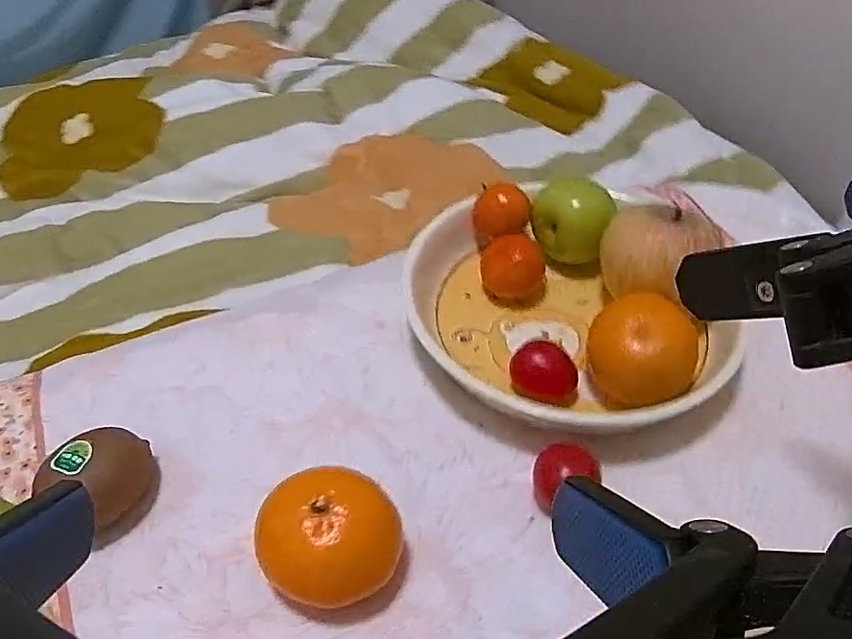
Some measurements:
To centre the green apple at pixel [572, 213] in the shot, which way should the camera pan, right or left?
right
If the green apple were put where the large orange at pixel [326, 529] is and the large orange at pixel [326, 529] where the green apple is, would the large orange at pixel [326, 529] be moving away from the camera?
yes
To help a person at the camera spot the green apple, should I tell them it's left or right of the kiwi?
right
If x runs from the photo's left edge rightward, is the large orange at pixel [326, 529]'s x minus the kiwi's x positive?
yes
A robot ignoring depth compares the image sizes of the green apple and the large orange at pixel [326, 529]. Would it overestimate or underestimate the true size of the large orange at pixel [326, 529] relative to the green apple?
overestimate
